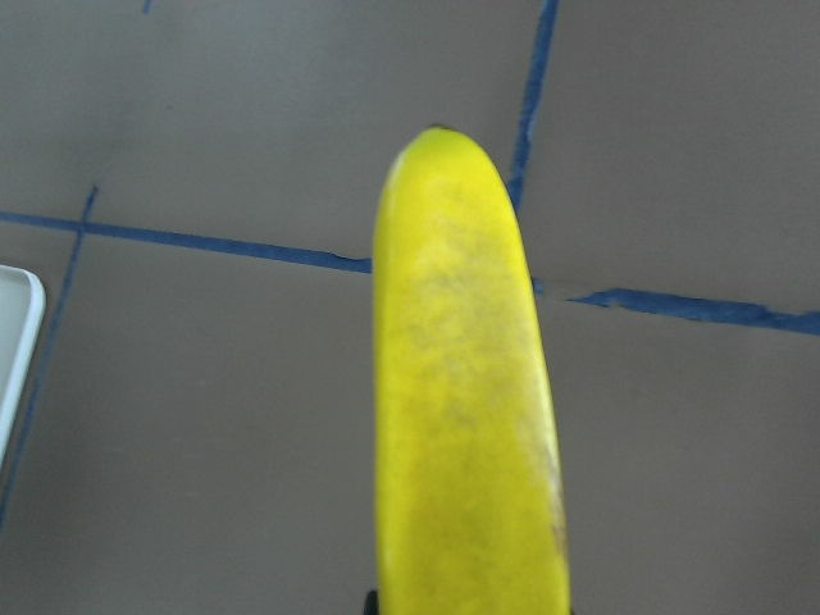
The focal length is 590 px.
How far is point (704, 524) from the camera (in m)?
0.247
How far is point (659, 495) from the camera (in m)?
0.258
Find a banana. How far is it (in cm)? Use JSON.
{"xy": [470, 534], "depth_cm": 10.7}
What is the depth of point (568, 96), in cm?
31.7
